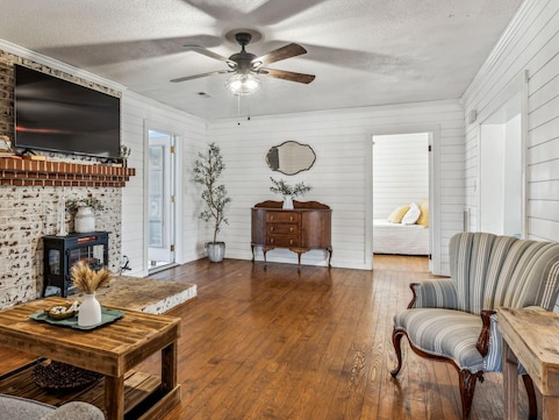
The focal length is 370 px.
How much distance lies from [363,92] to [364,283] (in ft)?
8.40

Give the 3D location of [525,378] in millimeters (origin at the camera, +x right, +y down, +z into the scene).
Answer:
(1343, 922, 2159)

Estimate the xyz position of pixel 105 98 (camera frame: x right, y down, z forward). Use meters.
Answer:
(-2.08, -1.33, 4.18)

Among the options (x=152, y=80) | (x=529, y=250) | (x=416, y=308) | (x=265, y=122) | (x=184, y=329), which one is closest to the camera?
(x=529, y=250)

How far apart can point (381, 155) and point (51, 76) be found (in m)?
6.73

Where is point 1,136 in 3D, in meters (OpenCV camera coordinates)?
(-2.53, -0.67, 3.13)

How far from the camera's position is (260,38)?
3189 millimetres

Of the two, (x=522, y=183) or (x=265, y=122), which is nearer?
(x=522, y=183)

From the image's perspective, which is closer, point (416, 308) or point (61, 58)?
point (416, 308)

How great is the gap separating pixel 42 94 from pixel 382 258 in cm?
596

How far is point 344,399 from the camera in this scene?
88.6 inches

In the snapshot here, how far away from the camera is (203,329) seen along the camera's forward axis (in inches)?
128

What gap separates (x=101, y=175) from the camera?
160 inches

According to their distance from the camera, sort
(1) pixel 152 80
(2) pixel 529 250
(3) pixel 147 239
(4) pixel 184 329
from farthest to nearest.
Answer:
(3) pixel 147 239, (1) pixel 152 80, (4) pixel 184 329, (2) pixel 529 250

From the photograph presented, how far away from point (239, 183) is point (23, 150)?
12.0ft

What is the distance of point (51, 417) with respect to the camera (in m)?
0.98

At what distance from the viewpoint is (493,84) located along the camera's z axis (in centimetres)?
372

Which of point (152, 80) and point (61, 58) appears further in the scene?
point (152, 80)

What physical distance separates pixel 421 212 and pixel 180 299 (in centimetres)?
553

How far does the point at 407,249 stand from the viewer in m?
7.35

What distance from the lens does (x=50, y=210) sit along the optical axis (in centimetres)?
363

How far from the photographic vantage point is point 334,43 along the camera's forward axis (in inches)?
131

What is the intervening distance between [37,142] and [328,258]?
4360 millimetres
